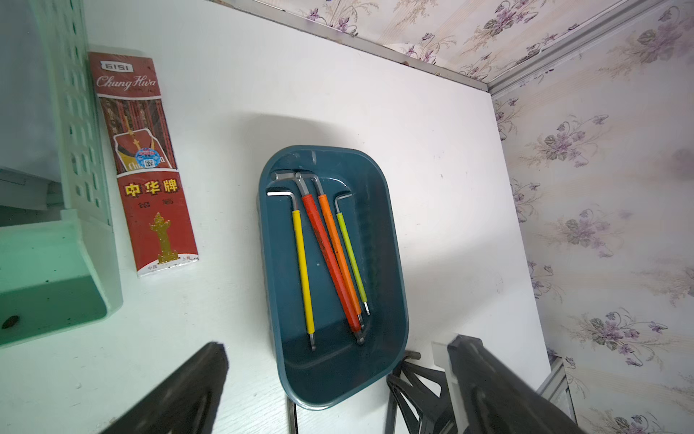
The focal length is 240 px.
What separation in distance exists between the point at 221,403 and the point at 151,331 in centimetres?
9.5

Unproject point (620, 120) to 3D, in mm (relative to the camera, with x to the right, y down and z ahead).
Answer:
(620, -194, 540)

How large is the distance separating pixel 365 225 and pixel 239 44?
0.277m

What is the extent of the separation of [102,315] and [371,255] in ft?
0.905

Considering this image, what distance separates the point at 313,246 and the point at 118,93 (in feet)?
0.791

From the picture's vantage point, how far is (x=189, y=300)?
0.794ft

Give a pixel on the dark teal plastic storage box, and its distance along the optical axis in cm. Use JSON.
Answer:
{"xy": [382, 240], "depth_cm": 32.8}

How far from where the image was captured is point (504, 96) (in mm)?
713

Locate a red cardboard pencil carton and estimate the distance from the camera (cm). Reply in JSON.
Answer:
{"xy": [146, 170], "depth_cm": 22.6}

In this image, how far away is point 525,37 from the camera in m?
0.562

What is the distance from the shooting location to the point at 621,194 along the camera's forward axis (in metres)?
0.549

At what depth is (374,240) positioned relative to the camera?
34.1cm

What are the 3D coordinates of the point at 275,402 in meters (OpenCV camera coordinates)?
(-0.074, 0.195, 0.269)

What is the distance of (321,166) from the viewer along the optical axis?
0.318m

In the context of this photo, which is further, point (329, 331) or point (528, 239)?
point (528, 239)

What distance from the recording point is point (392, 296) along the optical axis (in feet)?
1.046

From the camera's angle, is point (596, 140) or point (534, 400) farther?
point (596, 140)

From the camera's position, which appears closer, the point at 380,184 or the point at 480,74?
the point at 380,184

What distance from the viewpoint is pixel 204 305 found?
248 mm
